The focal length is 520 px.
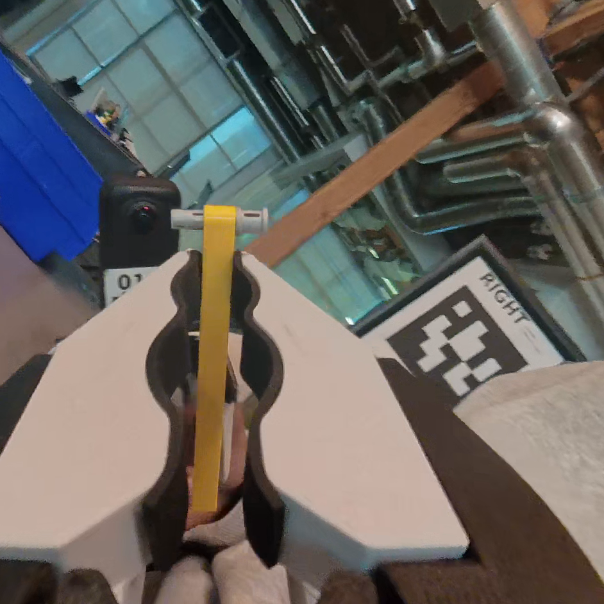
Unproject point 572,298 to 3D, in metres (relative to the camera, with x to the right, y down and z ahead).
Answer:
(1.554, -0.011, 3.366)

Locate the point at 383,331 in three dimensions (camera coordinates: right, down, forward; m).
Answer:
(0.118, 0.049, 0.840)

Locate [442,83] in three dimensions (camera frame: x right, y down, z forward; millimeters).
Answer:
(907, -1485, 3746)

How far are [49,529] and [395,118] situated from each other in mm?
4621

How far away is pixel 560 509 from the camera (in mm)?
294

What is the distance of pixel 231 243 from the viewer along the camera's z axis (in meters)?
0.132

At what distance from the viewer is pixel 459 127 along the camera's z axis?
3.506 metres

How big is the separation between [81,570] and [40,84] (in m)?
0.531

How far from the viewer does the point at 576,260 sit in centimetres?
304.3

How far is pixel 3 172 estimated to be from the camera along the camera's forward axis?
1.439 feet

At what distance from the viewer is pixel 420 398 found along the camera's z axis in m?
0.090

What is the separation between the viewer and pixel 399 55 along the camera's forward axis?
13.764 ft

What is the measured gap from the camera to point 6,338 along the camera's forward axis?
301 millimetres

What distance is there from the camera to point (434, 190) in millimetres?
4235
